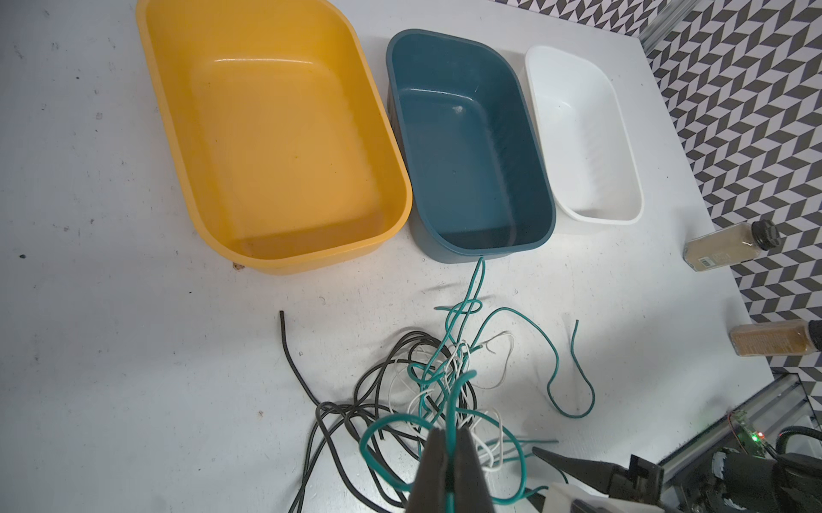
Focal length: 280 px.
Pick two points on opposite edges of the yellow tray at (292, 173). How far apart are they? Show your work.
Actual size ≈ 17.4 cm
Edge pixels: (170, 150), (378, 92)
Apparent size = √((378 − 170)² + (150 − 92)²) = 216 px
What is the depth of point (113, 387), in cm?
20.8
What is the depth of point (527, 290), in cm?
38.2
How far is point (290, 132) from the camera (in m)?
0.310
